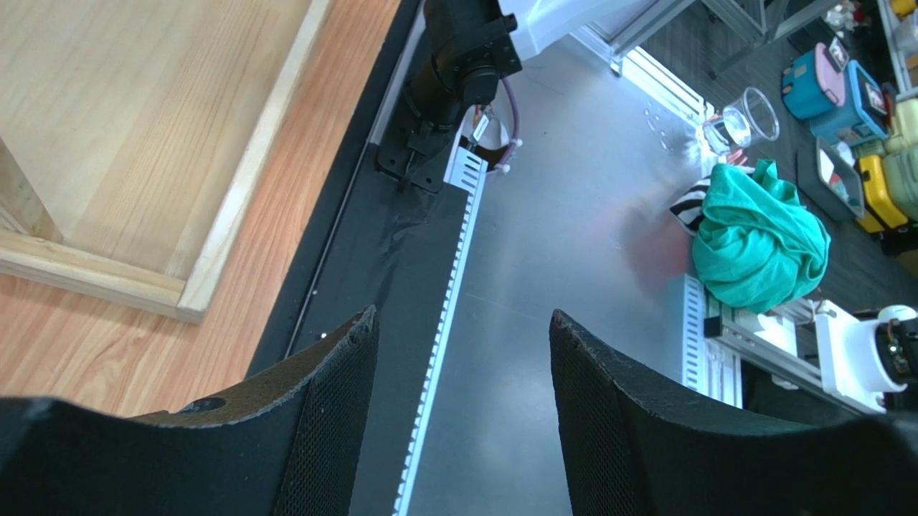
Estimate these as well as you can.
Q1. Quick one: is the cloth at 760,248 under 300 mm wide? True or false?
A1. True.

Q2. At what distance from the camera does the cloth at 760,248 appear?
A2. 583 mm.

